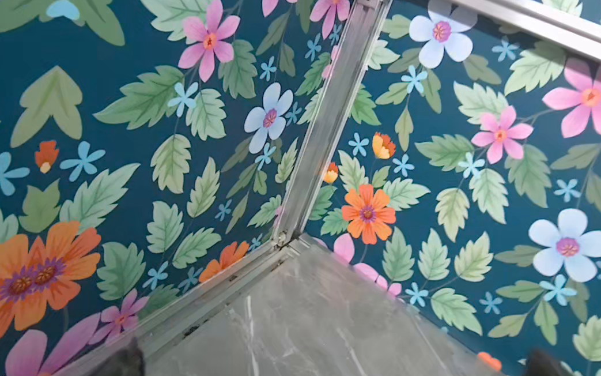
Find the distance between the point at x=523, y=111 and the point at x=291, y=308.
(A) 37 centimetres
(B) 79 centimetres
Answer: A
Which is the far one, the point at x=43, y=149 or the point at x=523, y=111?
(A) the point at x=43, y=149
(B) the point at x=523, y=111
Answer: B
In this image, which is closer: the point at x=230, y=37 or the point at x=14, y=209?
(A) the point at x=230, y=37
(B) the point at x=14, y=209
Answer: B
Can you see whether the point at x=15, y=274 or the point at x=193, y=179 is farther from the camera?
(A) the point at x=15, y=274
(B) the point at x=193, y=179
Answer: B
Give the depth of the point at x=291, y=308 relative to the camera.
(A) 49 centimetres
(B) 86 centimetres
(C) 153 centimetres
Answer: A
